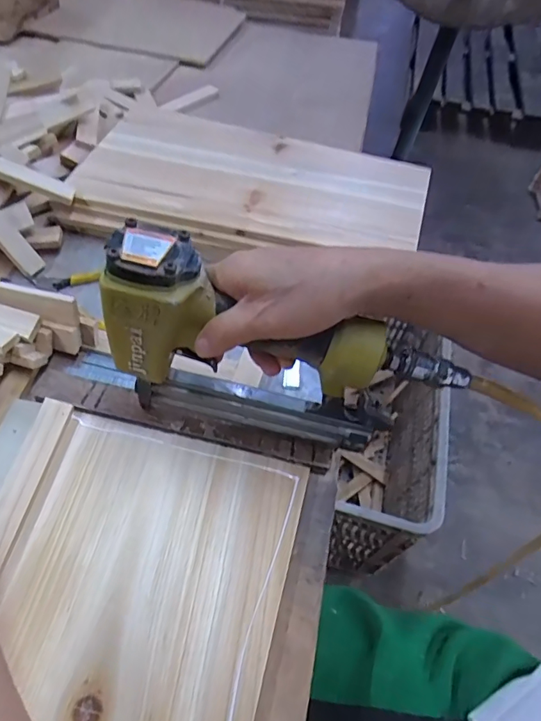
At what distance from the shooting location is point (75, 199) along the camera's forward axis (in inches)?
22.42

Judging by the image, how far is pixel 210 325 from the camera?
1.029 ft

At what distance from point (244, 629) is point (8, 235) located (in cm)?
48.6

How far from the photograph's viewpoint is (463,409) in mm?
1356

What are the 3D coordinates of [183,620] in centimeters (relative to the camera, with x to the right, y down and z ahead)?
(-6.4, 19.1, 31.7)

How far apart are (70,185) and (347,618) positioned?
576 millimetres

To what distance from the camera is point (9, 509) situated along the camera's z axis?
1.104ft

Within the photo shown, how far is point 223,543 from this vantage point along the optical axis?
359 millimetres

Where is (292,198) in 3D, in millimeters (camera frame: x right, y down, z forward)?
(20, -192, 611)

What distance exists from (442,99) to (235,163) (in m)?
1.80

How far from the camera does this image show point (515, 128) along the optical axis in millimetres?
2304

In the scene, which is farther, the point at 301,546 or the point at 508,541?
the point at 508,541

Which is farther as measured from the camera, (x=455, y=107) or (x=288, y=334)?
(x=455, y=107)

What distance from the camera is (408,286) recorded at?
29.8 centimetres

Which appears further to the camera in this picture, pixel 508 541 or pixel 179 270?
pixel 508 541

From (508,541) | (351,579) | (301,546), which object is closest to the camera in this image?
(301,546)

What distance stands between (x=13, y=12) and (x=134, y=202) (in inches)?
29.09

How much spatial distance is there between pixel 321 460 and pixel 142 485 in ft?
0.52

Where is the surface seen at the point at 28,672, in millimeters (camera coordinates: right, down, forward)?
(-164, 213, 275)

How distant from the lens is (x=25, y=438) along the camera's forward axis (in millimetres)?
382

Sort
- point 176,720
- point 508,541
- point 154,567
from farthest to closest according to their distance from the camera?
point 508,541 → point 154,567 → point 176,720

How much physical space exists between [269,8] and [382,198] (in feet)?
2.91

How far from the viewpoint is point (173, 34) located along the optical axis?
1.25 m
